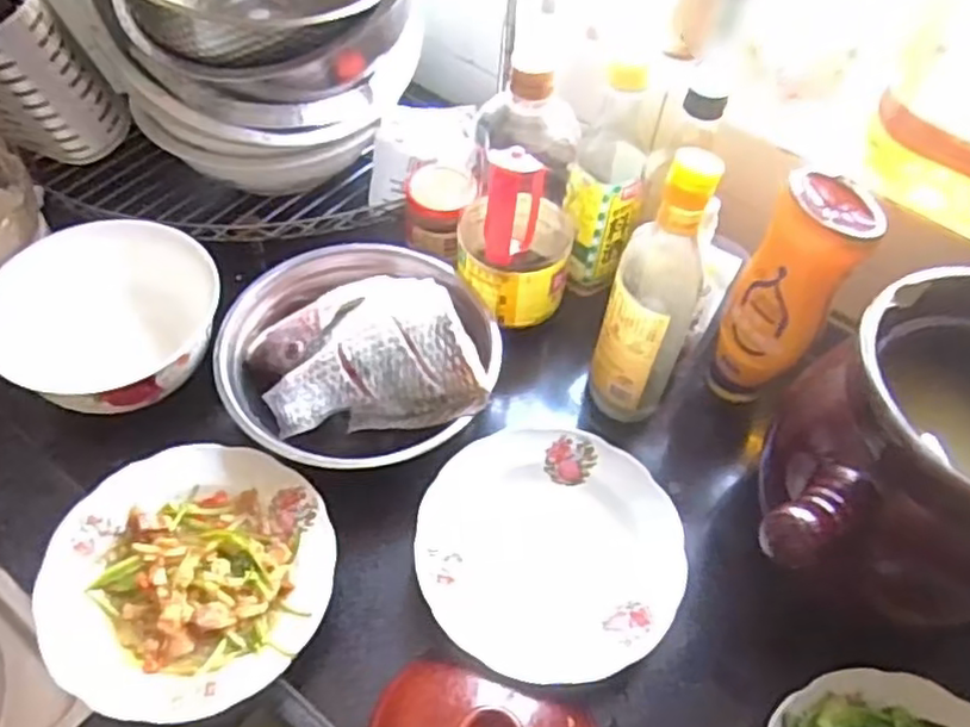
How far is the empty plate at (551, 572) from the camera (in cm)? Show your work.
Edges: (413, 557), (687, 557)
Actual size ≈ 20.5 cm
Size in pixels = 687 − 413 = 274 px
Focal length ≈ 790 px
Depth = focal length × actual size ÷ size in pixels = 790 × 20.5 ÷ 274 = 59.1 cm
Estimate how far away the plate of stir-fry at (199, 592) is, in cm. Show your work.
Edges: (34, 583), (333, 583)
Actual size ≈ 21.4 cm
Size in pixels = 333 − 34 = 299 px
Depth = focal length × actual size ÷ size in pixels = 790 × 21.4 ÷ 299 = 56.5 cm
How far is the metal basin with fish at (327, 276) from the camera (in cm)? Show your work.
Edges: (212, 356), (502, 356)
Actual size ≈ 24.4 cm
Size in pixels = 502 − 212 = 290 px
Depth = focal length × actual size ÷ size in pixels = 790 × 24.4 ÷ 290 = 66.5 cm
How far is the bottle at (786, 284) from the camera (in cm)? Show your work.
Edges: (847, 177), (733, 402)
Actual size ≈ 20.2 cm
Size in pixels = √((847 − 733)² + (402 − 177)²) = 252 px
Depth = focal length × actual size ÷ size in pixels = 790 × 20.2 ÷ 252 = 63.3 cm
